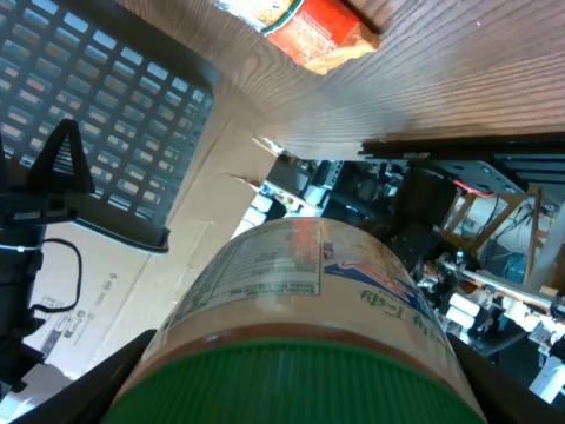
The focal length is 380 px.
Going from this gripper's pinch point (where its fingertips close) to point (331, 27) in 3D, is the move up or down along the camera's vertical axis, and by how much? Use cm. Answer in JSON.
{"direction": "up", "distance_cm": 16.3}

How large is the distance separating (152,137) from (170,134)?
0.080 ft

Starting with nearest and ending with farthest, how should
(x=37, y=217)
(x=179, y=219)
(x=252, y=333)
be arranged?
(x=252, y=333) → (x=37, y=217) → (x=179, y=219)

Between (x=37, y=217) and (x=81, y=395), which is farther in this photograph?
(x=37, y=217)

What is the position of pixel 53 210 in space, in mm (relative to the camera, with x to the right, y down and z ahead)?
(-231, -2, 397)

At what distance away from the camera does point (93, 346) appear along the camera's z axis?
87.3 centimetres

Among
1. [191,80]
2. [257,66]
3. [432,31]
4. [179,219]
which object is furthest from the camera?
[179,219]

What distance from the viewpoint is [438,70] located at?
28.0 centimetres

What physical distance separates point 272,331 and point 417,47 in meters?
0.267

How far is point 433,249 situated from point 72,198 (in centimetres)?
44.3

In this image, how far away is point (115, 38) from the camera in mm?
516

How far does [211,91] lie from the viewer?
1.877 ft

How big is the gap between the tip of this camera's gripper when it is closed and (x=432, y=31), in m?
0.233

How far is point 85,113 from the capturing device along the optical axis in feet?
1.680

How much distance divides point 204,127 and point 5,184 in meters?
0.295

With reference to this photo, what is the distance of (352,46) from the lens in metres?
0.271

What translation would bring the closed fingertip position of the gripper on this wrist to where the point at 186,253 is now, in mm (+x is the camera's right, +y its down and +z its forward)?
(-233, 65, 833)

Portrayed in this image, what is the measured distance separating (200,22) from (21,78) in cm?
23.9

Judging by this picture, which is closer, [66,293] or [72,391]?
[72,391]

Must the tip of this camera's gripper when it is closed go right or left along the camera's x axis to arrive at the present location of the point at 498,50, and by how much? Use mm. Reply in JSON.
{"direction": "right", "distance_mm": 129}

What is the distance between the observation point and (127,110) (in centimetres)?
53.1

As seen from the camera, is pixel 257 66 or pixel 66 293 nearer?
pixel 257 66

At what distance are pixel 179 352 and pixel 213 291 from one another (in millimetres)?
16

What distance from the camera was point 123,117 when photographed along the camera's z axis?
529 millimetres

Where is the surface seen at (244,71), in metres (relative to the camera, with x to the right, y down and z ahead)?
(-0.050, -0.187, 0.508)

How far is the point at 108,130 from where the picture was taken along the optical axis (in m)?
0.525

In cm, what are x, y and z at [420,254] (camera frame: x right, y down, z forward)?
(15.5, 4.8, 41.8)
